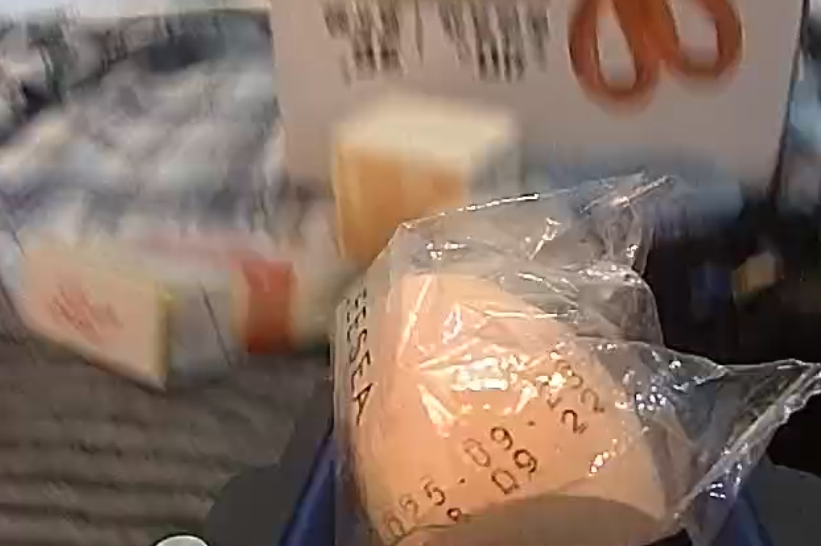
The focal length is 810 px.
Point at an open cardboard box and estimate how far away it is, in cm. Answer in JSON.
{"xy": [525, 65], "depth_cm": 30.5}
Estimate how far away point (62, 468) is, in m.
0.14
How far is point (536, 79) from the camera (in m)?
0.31
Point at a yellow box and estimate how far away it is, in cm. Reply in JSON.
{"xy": [421, 158], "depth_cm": 25.1}
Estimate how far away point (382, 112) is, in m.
0.28
